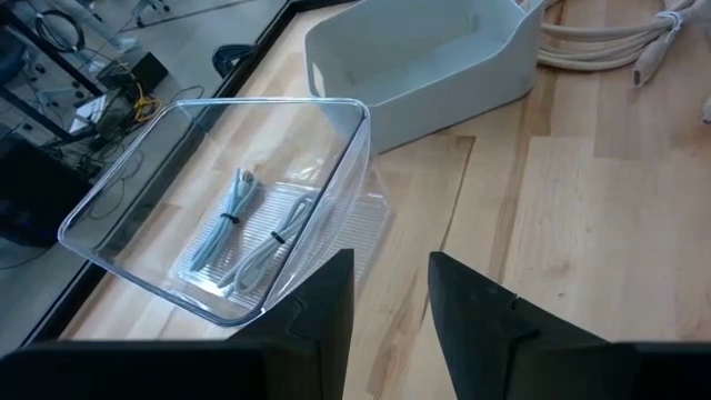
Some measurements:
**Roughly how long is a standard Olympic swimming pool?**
50 metres

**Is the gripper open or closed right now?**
The gripper is open, with a gap between its two black fingers.

**In this photo, does the white plastic tray @ 446,56 lie less than 20 centimeters from the point the shot was taken from? Reply YES or NO.**
NO

**Estimate the camera's range to the spot at 682,80. Measure in cm. No need to be exact.**
27

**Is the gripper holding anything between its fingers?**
No, there is nothing between its fingers.

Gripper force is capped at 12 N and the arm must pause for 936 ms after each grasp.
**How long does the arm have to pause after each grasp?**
It must pause for 936 ms after each grasp.

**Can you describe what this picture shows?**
A black gripper is above a wooden tabletop that holds a clear plastic bin with two bundled pale cables inside, a whitish open bin and more light-coloured cable, with equipment and wires on the floor beyond.

